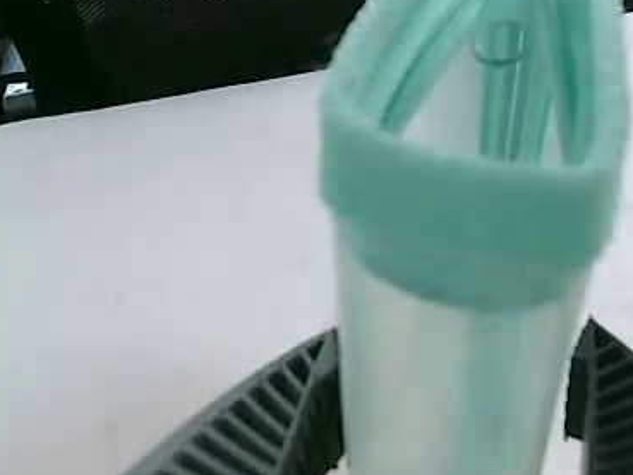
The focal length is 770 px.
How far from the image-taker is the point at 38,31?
0.66 metres

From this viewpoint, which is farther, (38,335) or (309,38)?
(309,38)

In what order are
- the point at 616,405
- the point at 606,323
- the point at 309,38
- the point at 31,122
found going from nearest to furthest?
the point at 616,405 < the point at 606,323 < the point at 31,122 < the point at 309,38

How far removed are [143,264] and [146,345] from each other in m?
0.05

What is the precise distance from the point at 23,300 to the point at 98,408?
0.267ft

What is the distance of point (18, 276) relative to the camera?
0.39m

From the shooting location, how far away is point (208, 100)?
49.5cm

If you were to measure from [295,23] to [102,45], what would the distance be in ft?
0.53

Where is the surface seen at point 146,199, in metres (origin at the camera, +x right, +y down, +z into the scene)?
(-0.090, -0.020, 0.423)

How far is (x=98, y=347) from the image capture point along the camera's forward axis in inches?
13.65

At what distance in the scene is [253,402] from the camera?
11.1cm

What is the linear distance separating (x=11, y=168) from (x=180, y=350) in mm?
186

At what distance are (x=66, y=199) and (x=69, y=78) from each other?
30.3 centimetres

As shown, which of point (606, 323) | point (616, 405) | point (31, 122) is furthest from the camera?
point (31, 122)

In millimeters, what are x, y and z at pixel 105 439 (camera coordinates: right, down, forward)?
(-79, 77, 310)

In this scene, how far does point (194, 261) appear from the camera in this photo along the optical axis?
38.1 cm

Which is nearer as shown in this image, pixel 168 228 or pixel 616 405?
pixel 616 405

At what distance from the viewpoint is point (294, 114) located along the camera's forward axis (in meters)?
0.47

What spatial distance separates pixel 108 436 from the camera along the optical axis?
0.31 metres

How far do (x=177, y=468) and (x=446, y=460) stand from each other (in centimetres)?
4.1

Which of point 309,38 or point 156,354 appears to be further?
point 309,38

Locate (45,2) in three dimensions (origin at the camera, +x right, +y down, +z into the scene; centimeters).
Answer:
(-21.4, -18.7, 63.3)

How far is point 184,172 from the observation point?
1.438ft
